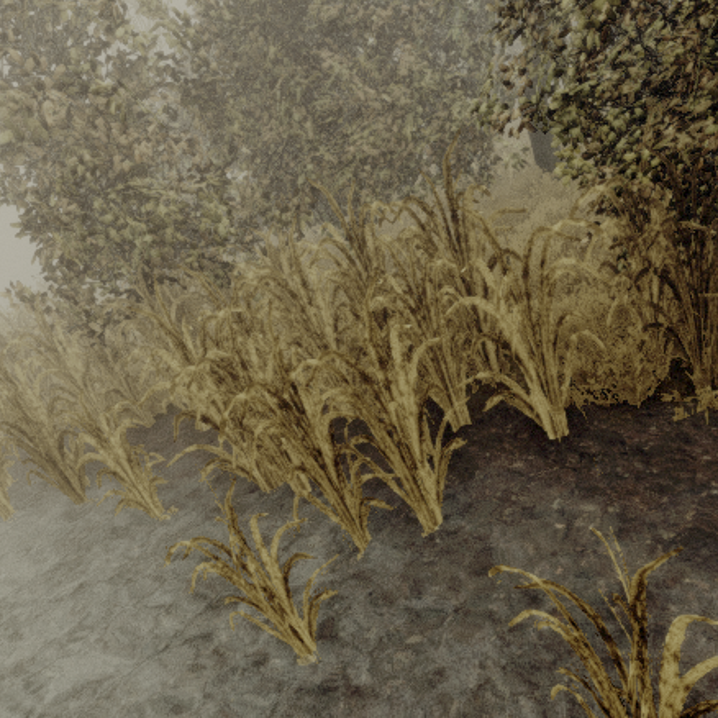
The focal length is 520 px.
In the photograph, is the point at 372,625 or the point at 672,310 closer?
the point at 372,625

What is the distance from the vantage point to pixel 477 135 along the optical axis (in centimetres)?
811

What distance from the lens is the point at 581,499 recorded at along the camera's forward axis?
320cm

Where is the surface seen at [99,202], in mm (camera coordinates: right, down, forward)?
(-2959, -1747, 6005)

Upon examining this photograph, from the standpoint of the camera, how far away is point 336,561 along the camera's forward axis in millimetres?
3462

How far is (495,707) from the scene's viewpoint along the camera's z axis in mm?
2277

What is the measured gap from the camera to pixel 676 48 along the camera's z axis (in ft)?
10.3

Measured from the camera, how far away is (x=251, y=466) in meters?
2.77

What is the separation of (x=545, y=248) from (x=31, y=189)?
19.5 ft

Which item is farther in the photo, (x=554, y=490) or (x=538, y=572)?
(x=554, y=490)

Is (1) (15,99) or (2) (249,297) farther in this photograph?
(1) (15,99)

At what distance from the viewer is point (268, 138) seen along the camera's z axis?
25.8 feet

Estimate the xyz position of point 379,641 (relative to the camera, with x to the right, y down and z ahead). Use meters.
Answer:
(0.11, 1.57, 2.79)

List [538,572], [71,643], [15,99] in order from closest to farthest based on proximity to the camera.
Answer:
[538,572] < [71,643] < [15,99]

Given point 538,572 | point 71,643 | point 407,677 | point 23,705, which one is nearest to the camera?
point 407,677

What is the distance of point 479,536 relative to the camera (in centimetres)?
321

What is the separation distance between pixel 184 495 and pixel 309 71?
6.13 metres

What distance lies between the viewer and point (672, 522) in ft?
9.26

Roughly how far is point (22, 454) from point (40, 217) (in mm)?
3915

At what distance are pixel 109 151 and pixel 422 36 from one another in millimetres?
4656

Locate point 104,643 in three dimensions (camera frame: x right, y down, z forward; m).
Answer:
(-1.83, 2.05, 3.56)

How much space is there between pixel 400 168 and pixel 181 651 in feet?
25.8

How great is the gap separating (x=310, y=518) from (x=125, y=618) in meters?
1.55
